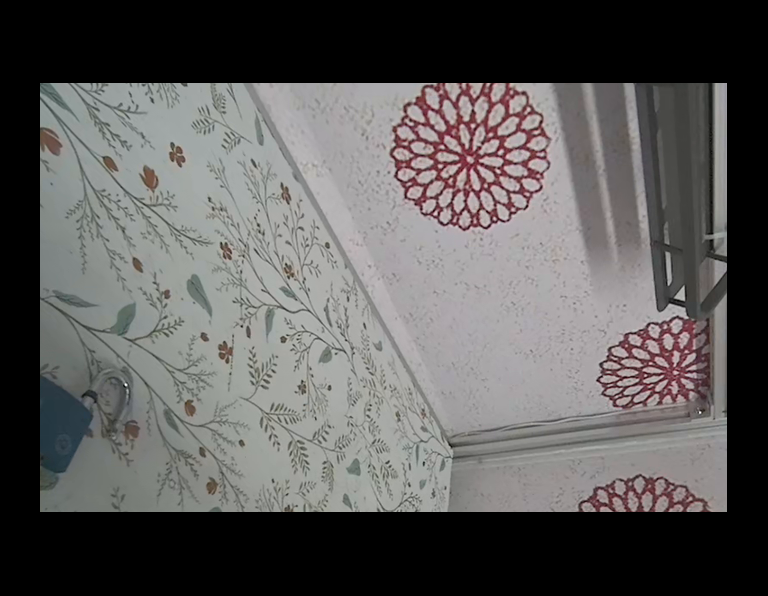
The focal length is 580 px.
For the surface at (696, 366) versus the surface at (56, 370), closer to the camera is the surface at (56, 370).
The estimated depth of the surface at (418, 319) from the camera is eight hundred seventeen millimetres.
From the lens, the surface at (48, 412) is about three hundred nine millimetres away.
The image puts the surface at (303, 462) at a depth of five hundred twenty-nine millimetres.
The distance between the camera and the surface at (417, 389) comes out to eight hundred twenty-five millimetres.
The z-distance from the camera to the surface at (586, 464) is eight hundred forty-seven millimetres.
